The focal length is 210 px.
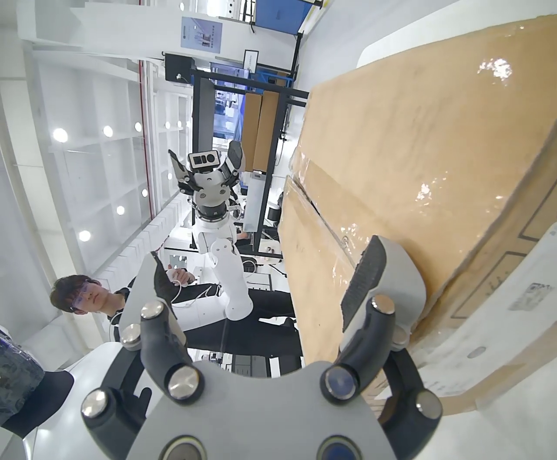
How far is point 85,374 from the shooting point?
0.410 meters

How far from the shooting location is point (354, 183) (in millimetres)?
147

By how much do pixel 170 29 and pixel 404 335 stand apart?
4.574 metres

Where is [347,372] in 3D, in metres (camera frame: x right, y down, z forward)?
(0.021, 0.040, 0.061)

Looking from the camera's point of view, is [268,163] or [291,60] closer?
[268,163]

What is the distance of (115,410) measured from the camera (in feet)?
0.203

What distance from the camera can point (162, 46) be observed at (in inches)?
119.71

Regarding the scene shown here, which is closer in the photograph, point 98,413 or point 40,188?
point 98,413

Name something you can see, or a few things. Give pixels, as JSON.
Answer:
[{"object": "box", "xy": [412, 153]}]

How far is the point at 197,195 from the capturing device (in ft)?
1.299

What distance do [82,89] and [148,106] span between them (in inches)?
51.25

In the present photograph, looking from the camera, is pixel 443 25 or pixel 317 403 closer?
pixel 317 403

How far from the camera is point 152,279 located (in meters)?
0.091

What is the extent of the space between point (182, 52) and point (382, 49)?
13.305 ft

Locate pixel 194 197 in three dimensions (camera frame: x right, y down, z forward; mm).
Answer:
(-149, -69, 399)

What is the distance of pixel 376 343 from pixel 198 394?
5.5cm

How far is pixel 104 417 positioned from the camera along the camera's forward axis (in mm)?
61

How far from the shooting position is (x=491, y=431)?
0.542 feet
